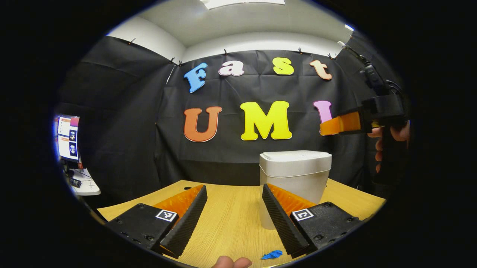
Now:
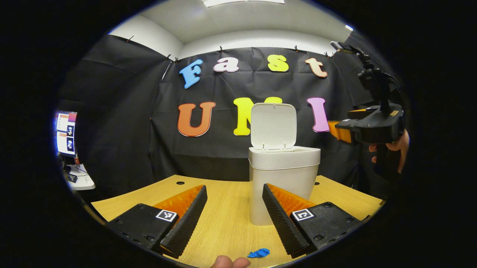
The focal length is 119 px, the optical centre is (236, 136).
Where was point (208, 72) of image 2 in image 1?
[213, 76]
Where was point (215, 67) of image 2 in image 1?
[220, 71]
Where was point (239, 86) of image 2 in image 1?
[245, 90]
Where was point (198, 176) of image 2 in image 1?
[205, 181]
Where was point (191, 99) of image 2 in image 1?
[197, 103]
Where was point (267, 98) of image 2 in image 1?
[274, 102]
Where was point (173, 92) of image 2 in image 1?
[178, 96]
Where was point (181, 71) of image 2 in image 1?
[185, 75]
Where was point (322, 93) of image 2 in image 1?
[327, 96]
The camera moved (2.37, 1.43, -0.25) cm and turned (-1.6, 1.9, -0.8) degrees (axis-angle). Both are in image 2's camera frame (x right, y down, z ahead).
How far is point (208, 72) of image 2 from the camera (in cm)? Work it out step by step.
In image 1: (213, 76)
Lens distortion: too large to triangulate
Depth by eye ≈ 87.4 cm
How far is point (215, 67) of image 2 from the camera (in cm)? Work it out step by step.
In image 1: (220, 71)
Lens distortion: too large to triangulate
Depth by eye ≈ 87.6 cm
